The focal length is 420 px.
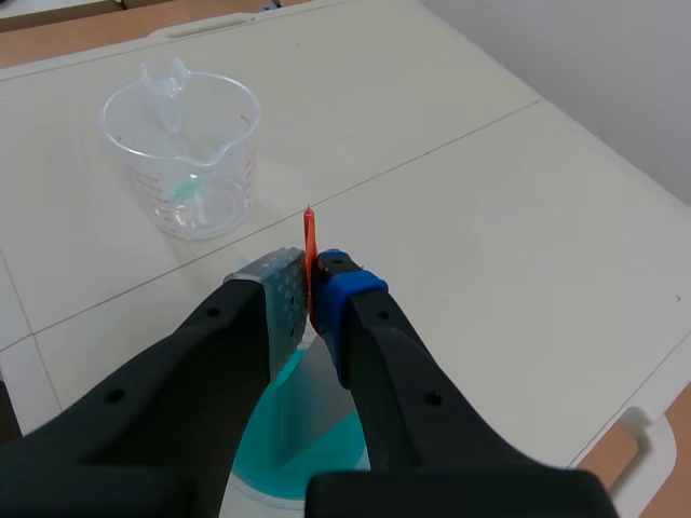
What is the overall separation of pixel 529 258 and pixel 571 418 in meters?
0.129

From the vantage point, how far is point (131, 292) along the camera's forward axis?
28.6cm

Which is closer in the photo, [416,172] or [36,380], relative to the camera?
[36,380]

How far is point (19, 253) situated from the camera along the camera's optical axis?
0.947 ft

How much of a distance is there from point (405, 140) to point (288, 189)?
13.0 cm

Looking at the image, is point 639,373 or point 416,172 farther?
point 416,172

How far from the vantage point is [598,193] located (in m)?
0.409

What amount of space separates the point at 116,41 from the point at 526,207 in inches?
31.03

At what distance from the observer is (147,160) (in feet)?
0.776

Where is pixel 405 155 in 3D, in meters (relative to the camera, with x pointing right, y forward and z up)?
(0.050, 0.397, 0.095)

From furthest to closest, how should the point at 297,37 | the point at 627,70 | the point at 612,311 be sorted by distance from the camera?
1. the point at 627,70
2. the point at 297,37
3. the point at 612,311

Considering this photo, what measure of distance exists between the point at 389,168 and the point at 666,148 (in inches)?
15.55

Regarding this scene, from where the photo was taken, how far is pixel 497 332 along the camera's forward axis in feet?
1.031

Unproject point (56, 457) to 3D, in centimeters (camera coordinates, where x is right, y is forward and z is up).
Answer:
(-3.7, 5.2, -2.5)

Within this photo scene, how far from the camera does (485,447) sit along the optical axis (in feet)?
0.185

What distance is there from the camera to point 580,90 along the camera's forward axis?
0.580 meters

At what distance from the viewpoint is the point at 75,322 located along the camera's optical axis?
0.269m
